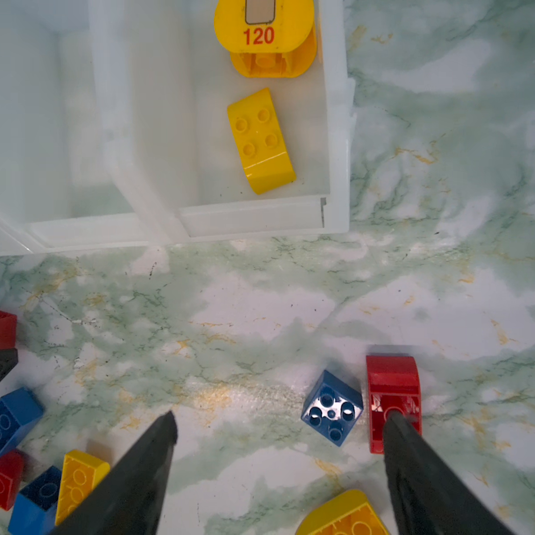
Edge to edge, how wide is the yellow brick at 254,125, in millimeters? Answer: 30 millimeters.
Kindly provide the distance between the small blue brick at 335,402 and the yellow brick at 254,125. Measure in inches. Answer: 7.2 inches.
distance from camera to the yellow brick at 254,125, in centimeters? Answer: 20.2 centimeters.
